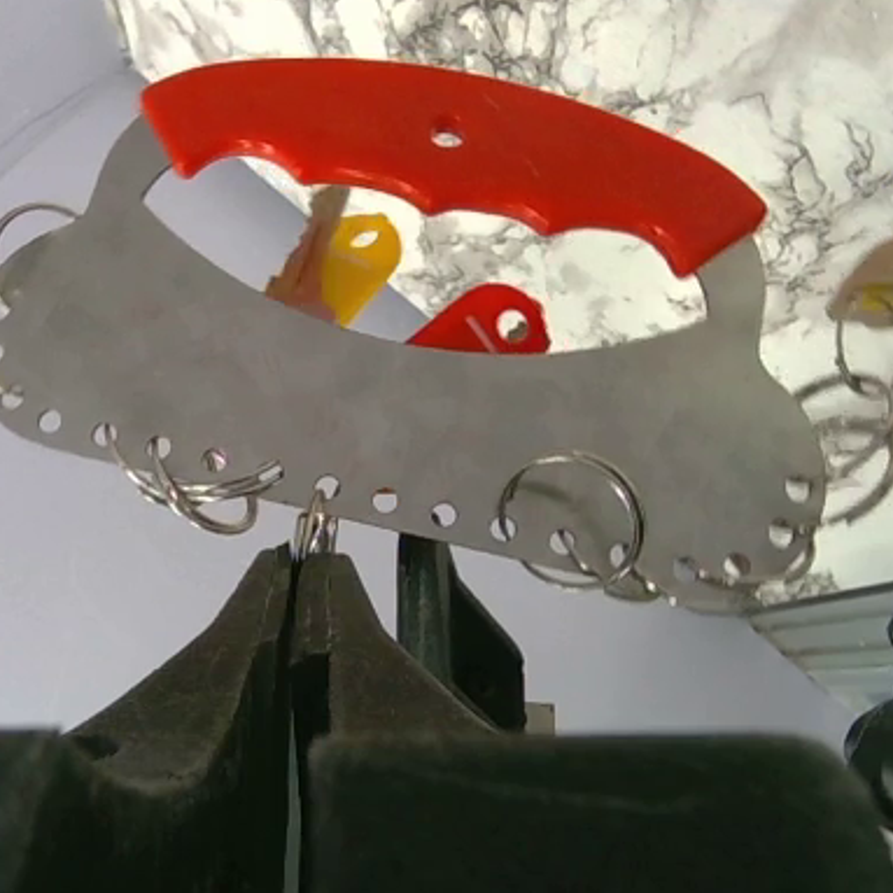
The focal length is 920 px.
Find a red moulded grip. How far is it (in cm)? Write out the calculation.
Position in the image: (446, 141)
Endpoints: (442, 211), (469, 76)
Size in pixels = sqrt((469 - 442)^2 + (211 - 76)^2) = 138 px
Physical size ≈ 2.3 cm
Depth = focal length * physical size / size in pixels = 920 * 2.3 / 138 = 15.3 cm
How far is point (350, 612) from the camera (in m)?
0.11
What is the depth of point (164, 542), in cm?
76.2
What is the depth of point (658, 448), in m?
0.15
